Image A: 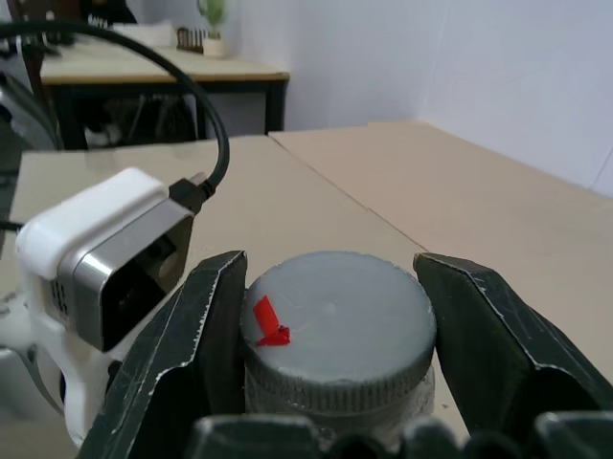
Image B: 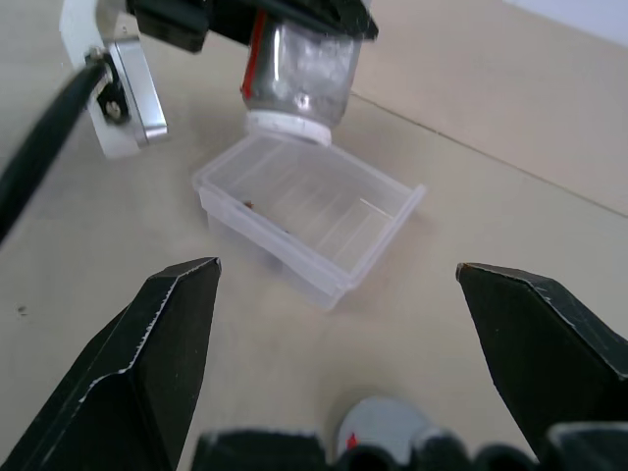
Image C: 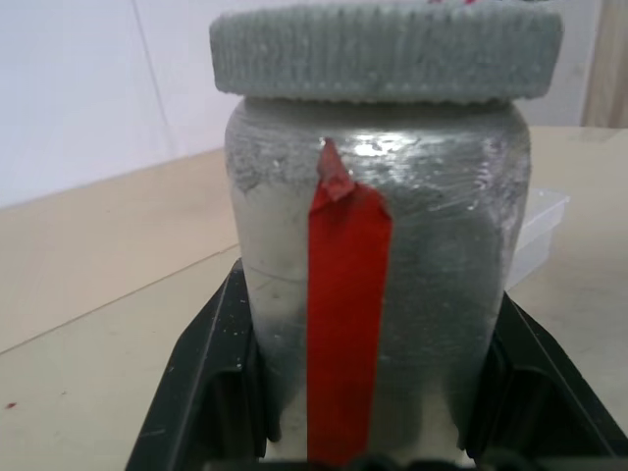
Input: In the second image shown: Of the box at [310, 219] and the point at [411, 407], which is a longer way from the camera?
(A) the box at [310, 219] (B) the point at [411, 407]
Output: (A) the box at [310, 219]
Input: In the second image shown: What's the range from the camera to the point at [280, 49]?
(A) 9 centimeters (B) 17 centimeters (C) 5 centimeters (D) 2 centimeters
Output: (B) 17 centimeters
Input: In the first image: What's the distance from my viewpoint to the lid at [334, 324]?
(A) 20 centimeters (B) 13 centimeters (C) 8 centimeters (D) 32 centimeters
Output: (C) 8 centimeters
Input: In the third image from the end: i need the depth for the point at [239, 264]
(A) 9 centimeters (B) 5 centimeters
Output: (A) 9 centimeters
